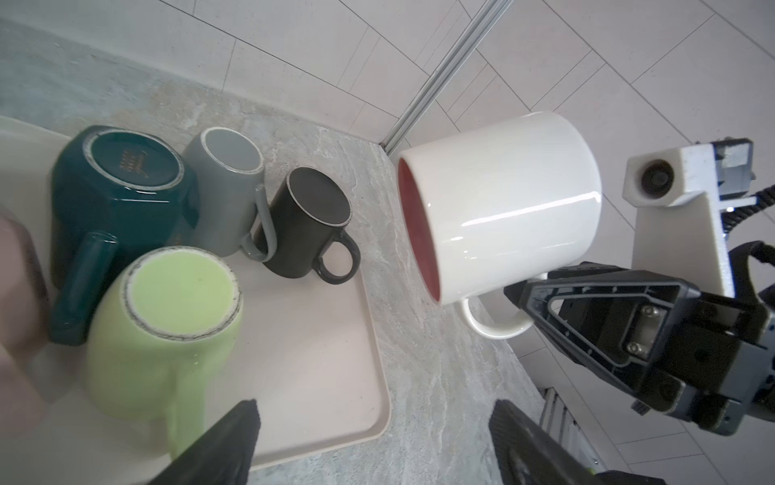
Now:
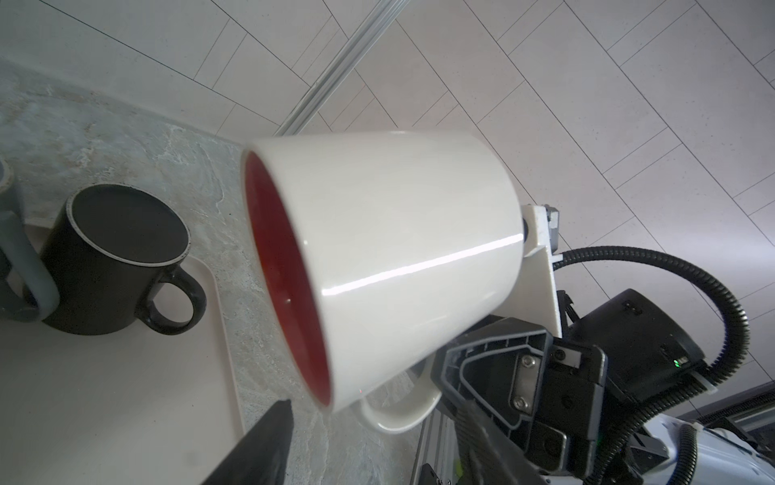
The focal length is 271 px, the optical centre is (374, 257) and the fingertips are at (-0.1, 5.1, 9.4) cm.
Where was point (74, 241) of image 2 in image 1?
[289, 204]
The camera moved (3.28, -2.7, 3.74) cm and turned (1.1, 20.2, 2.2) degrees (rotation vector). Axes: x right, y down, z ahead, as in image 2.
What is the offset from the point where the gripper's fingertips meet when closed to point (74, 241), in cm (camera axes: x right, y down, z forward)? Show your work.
In image 1: (289, 204)
Lens distortion: small
With the camera's turn undone = (289, 204) rotated by (-1.1, -20.2, -2.2) degrees = (163, 205)
Parallax in x = 163 - 74 = 89 px
Pixels from centre = 163 - 374 = -211 px
Depth = (focal length × move right - pixels from centre × move ahead) / parallax = (271 × 3.28 - (-211) × 3.74) / 89 = (888.88 - (-789.14)) / 89 = 1678.02 / 89 = 18.9 cm
Right of the camera = (x - centre x) × depth / focal length = (74 - 374) × 18.9 / 271 = -20.9 cm
Down from the camera = (y - centre y) × depth / focal length = (241 - 257) × 18.9 / 271 = -1.1 cm
Offset = (right, down, depth) - fingertips = (-20.9, -1.1, 18.9) - (-0.1, 5.1, 9.4) = (-20.8, -6.2, 9.5) cm
If I closed now, would that point be between the fingertips? no
